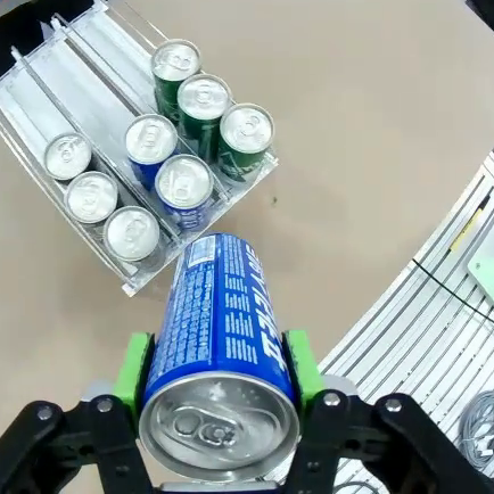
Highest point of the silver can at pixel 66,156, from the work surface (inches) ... 4.9
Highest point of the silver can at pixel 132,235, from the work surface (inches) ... 5.0
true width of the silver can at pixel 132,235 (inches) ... 2.1
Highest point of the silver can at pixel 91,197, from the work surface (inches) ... 5.0
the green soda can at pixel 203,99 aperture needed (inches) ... 1.6
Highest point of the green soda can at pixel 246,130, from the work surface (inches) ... 5.6
